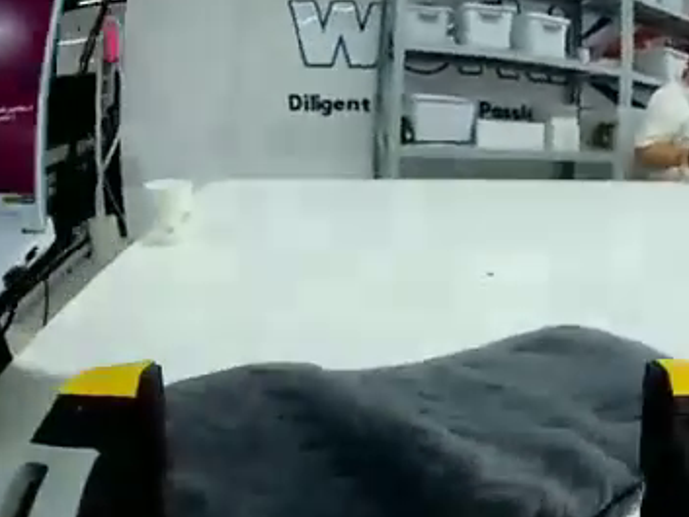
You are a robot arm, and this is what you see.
the point at <223, 276> camera distance (cm)	48
the point at <139, 63> camera distance (cm)	214
the point at <518, 170> camera distance (cm)	272
